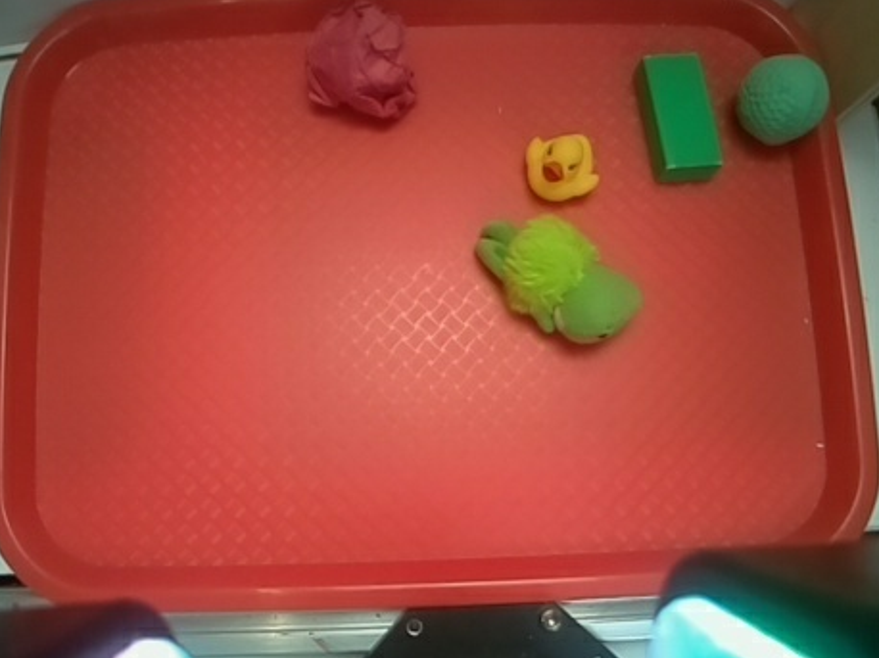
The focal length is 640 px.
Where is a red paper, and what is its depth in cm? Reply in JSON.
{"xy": [361, 60], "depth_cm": 29.7}
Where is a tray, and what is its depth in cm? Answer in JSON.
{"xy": [233, 434], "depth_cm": 29.8}
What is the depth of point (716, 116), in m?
0.317
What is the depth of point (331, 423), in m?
0.299
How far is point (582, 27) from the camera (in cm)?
32.1
